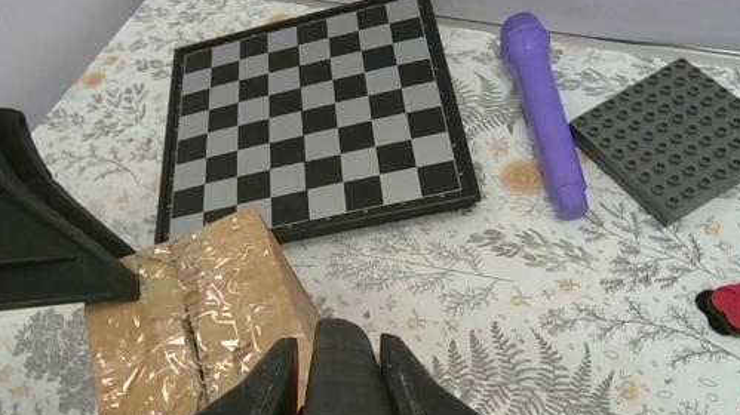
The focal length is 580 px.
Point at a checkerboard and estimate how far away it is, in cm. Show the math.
Position in the image: (316, 120)
Opposite edges: (165, 158), (453, 94)
Size in the image = sqrt((453 - 165)^2 + (158 - 94)^2) = 295 px
Real size ≈ 31.1 cm
Distance from the camera = focal length * real size / size in the image = 580 * 31.1 / 295 = 61.1 cm
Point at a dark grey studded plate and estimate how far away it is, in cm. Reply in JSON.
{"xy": [675, 138], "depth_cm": 50.0}
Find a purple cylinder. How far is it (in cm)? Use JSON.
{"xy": [524, 34], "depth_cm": 56.8}
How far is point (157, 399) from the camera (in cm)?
26.8
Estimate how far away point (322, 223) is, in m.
0.54
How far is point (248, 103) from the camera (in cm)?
64.4
